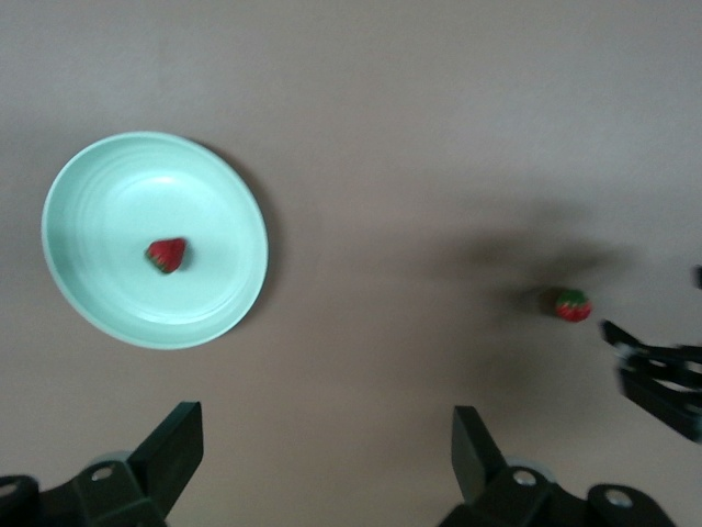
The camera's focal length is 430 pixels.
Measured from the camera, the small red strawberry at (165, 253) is 0.378 m away.
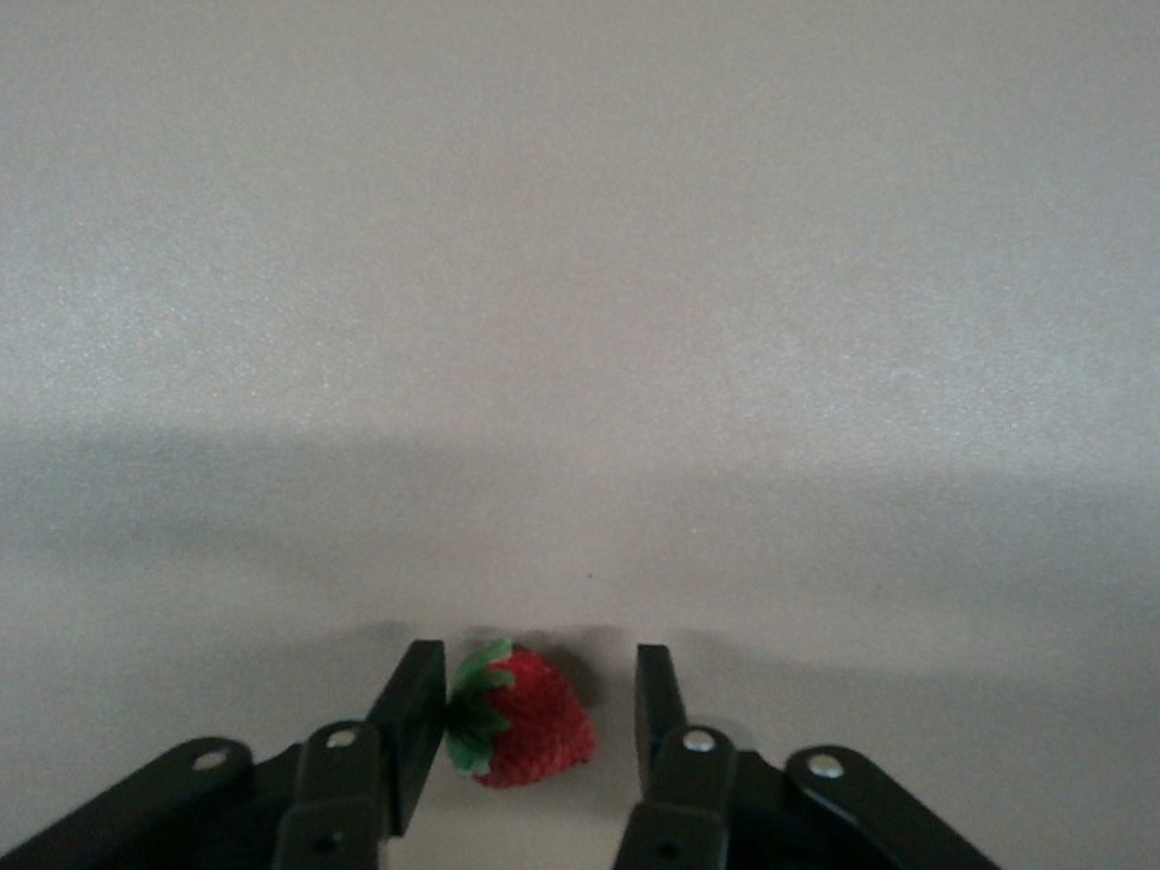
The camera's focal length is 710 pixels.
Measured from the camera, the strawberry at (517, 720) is 0.153 m away.
